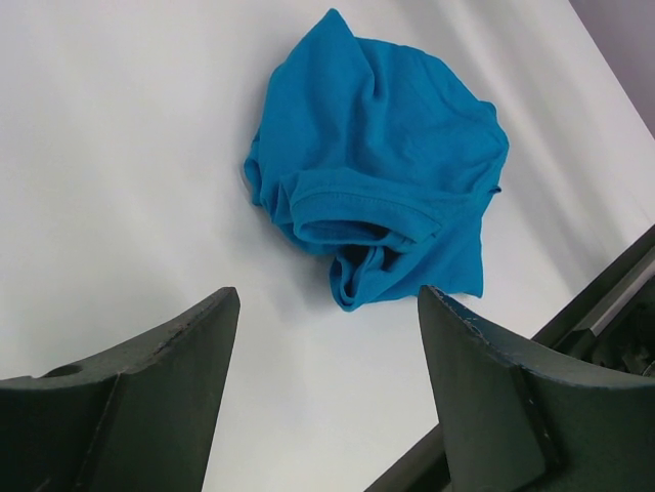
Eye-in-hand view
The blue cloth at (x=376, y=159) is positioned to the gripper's right.
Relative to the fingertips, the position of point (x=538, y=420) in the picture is lower.
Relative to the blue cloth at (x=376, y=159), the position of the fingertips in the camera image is lower.
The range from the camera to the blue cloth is 263 millimeters.
